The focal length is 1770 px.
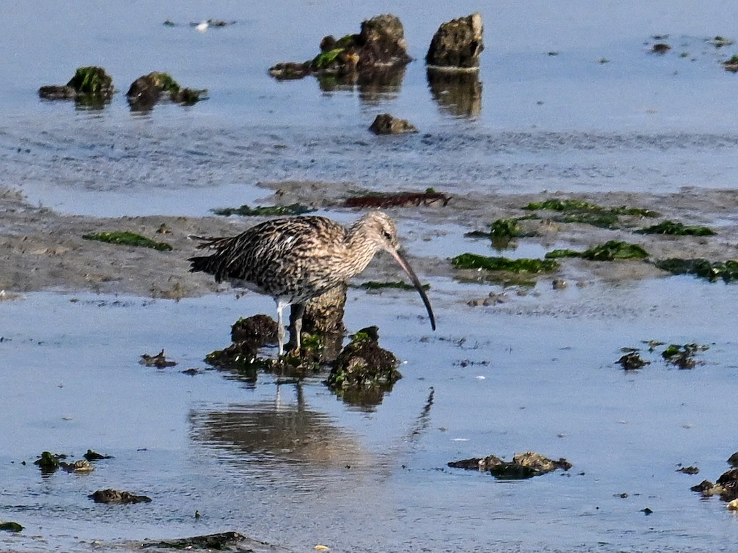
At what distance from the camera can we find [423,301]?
1065cm

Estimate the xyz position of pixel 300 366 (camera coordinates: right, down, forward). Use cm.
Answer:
(-38, 50, 981)

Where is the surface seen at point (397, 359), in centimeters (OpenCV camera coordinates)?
(16, 46, 982)

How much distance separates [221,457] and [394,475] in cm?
83

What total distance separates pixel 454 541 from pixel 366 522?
0.42 metres

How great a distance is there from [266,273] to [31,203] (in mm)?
4331

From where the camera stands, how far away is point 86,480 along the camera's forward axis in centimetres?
766

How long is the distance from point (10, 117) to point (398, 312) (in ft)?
25.3

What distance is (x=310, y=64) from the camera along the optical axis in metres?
21.0

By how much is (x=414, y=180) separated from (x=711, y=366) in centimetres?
578

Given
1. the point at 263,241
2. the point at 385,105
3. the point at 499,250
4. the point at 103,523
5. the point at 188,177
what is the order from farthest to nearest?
the point at 385,105 > the point at 188,177 > the point at 499,250 > the point at 263,241 > the point at 103,523

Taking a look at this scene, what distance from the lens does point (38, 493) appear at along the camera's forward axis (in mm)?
7425

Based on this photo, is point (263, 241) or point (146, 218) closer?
point (263, 241)

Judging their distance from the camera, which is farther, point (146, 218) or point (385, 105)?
point (385, 105)

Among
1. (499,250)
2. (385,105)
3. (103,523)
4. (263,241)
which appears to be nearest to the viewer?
(103,523)

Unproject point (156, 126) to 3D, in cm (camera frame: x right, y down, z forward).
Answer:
(-207, -146, 1732)

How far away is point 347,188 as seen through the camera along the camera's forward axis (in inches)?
581

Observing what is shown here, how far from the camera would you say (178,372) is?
9635mm

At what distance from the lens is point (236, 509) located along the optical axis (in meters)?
7.31

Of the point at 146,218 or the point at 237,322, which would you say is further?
the point at 146,218

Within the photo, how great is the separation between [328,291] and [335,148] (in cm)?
604

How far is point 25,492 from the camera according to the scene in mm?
7433

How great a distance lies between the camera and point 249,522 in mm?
7118
